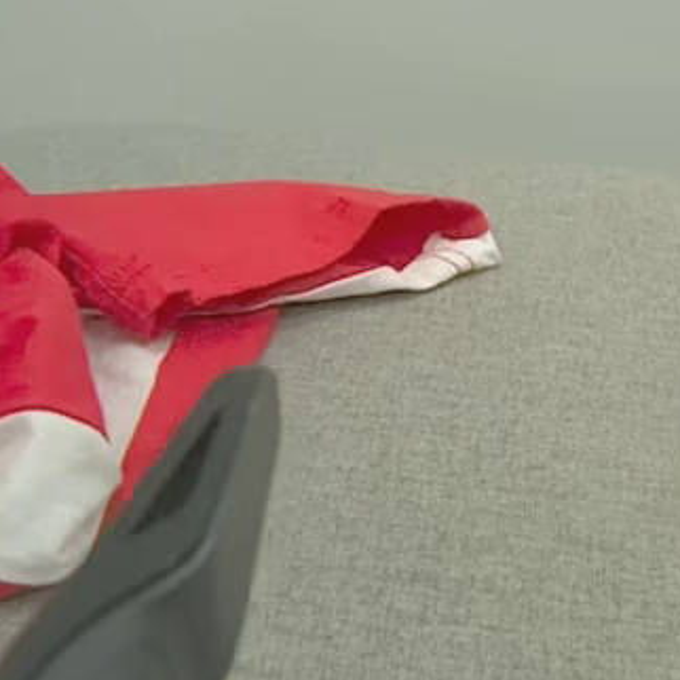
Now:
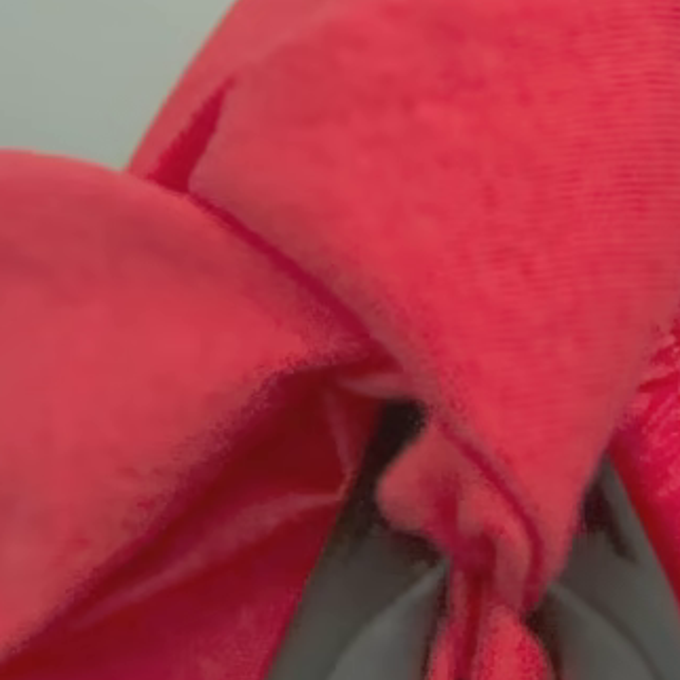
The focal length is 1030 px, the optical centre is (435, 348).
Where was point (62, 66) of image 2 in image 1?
[424, 33]
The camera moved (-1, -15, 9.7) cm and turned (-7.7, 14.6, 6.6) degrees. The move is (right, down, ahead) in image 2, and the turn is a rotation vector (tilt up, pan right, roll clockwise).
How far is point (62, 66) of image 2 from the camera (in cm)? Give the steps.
Match in image 1: (424, 33)
Lens distortion: small
Corrected for the turn = (424, 33) rotated by (7.7, -14.6, -6.6) degrees = (98, -124)
Parallax in y = -124 - 66 = -190 px
Pixels from centre = -124 - 348 = -472 px
Depth = (focal length · move down - pixels from centre · move ahead) / parallax = (1030 · (-15) - (-472) · 9.7) / (-190) = (-15450 - (-4578.4)) / (-190) = -10871.6 / (-190) = 57.2 cm
